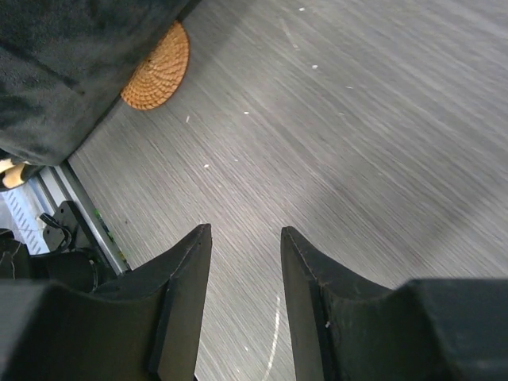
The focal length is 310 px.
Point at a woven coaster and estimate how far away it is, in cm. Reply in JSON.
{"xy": [155, 79], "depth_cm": 34.3}
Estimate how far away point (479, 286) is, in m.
0.034
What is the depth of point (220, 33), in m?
0.312
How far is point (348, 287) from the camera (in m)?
0.073
